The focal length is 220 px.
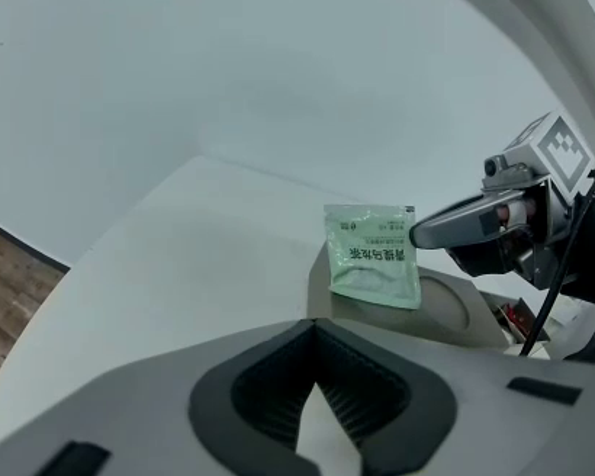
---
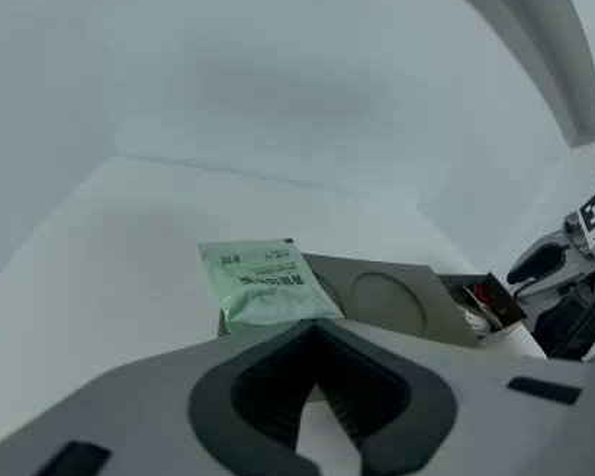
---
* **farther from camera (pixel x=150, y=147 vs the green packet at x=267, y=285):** Pixel x=150, y=147.
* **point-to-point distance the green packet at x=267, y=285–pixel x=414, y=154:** 53.4 cm.
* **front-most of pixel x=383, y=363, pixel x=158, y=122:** Pixel x=383, y=363.
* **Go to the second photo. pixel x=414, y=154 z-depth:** 49.8 cm.
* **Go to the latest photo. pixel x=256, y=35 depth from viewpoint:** 28.3 cm.
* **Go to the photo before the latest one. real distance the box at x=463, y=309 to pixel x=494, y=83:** 55.4 cm.
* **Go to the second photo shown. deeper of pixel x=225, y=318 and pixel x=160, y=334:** Pixel x=160, y=334.
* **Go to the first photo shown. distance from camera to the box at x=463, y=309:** 22.6 cm.
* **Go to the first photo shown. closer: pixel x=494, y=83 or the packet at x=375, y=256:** The packet at x=375, y=256.
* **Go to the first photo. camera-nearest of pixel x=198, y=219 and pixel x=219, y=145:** Pixel x=198, y=219.
